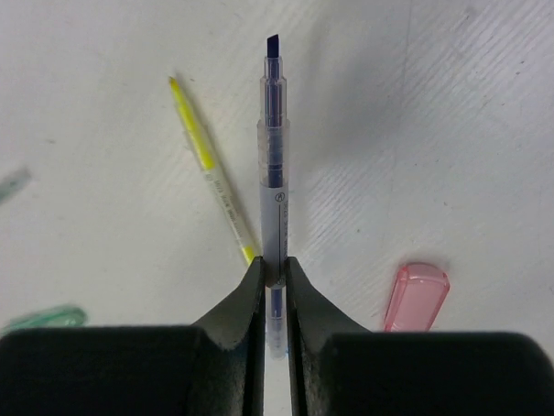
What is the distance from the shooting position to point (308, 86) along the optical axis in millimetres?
162

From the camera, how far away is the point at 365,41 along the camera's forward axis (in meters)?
0.149

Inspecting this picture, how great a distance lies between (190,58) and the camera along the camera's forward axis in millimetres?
165

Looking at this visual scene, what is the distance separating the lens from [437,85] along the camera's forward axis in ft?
0.498

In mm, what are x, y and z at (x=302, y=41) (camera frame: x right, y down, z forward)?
(11, -70, 153)

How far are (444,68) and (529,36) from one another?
0.031 m

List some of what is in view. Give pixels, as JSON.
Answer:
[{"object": "clear-barrelled blue pen", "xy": [274, 156]}]

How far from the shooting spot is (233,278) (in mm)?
225

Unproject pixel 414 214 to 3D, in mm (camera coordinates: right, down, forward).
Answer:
(70, 4, 182)

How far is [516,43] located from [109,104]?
0.184 meters

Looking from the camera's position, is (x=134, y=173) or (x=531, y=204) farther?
(x=134, y=173)

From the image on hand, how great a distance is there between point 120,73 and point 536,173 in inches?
7.88

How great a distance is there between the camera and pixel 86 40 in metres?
0.169

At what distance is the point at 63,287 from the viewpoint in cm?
25.7

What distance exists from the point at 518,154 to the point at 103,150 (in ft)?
0.676

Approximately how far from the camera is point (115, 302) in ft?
0.840

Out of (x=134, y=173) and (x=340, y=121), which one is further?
(x=134, y=173)

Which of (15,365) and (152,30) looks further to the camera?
(152,30)
